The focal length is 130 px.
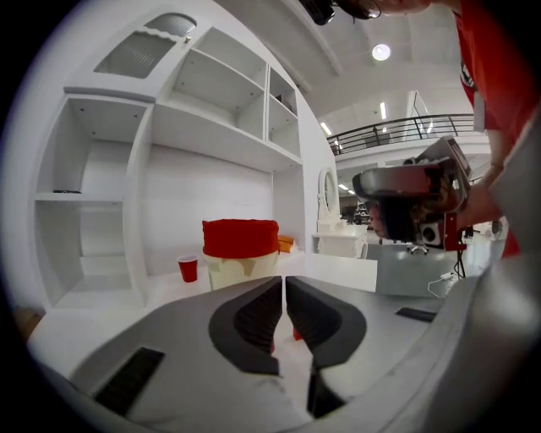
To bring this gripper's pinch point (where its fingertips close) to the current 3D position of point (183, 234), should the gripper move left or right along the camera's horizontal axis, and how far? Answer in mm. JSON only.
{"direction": "left", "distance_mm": 366}

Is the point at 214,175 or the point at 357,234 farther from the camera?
the point at 357,234

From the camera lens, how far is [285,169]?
73.2cm

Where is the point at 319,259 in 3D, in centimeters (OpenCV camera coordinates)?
(20.4, 19.7, 54.5)

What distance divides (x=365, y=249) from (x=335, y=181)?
105.7 centimetres

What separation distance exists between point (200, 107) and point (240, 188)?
17.91 inches

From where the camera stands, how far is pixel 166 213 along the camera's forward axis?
0.392 m

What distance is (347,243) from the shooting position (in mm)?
1020

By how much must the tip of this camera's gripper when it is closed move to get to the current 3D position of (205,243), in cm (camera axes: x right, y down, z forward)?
(-15.3, 0.6, 13.5)

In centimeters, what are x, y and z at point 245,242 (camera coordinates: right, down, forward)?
(-5.4, 4.9, 22.9)

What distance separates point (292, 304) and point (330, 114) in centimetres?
510.9

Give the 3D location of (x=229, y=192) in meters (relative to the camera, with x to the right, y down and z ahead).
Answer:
(-0.221, -0.114, 0.594)

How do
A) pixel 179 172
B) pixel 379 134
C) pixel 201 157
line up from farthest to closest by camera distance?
1. pixel 379 134
2. pixel 201 157
3. pixel 179 172

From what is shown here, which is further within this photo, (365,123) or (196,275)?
(365,123)

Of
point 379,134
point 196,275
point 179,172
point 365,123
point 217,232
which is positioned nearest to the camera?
point 217,232

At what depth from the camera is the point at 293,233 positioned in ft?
2.335

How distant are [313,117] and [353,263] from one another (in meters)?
1.839

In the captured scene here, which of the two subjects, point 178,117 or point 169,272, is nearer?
point 178,117

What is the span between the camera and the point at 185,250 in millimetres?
438

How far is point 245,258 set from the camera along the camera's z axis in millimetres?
226

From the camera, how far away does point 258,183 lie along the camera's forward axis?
72.9cm

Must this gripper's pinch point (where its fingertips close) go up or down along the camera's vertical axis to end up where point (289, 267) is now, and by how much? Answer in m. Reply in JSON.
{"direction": "down", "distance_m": 0.145}

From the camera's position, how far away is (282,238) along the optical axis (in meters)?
0.661

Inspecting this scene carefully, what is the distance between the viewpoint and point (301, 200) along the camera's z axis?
677mm

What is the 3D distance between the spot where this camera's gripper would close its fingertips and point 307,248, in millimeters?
600

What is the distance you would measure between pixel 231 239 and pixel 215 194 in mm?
394

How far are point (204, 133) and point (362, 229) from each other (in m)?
1.541
